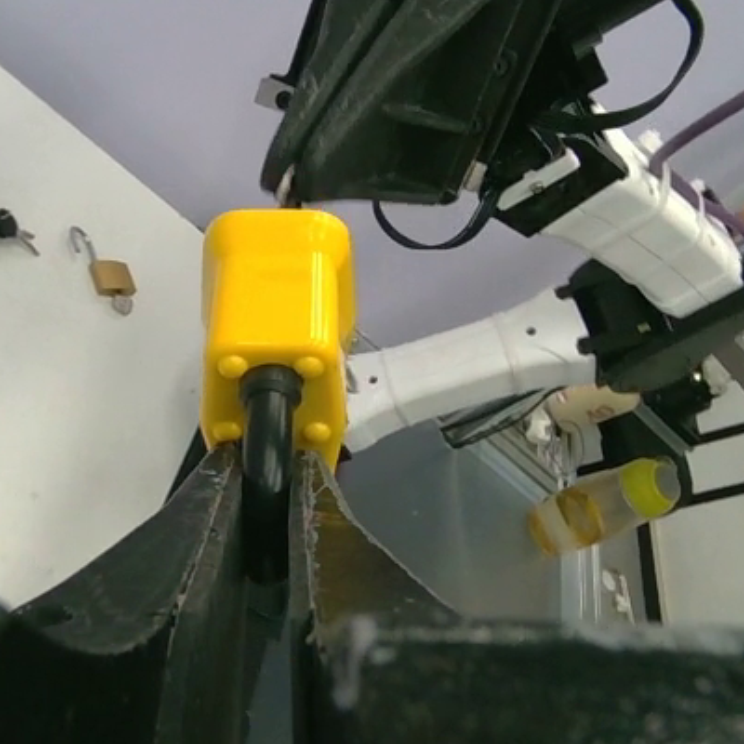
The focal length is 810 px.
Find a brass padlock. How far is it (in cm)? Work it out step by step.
Position in the image: (108, 272)
Opposite edges: (69, 240), (131, 296)
Apparent span = sqrt((131 - 69)^2 + (296 - 240)^2) = 84 px
Actual span ≈ 7.7 cm
Distance from the camera = focal length * actual span / apparent span = 810 * 7.7 / 84 = 74.2 cm
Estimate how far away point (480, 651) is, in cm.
3.3
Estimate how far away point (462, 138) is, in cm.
24.0
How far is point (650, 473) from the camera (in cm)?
89.7
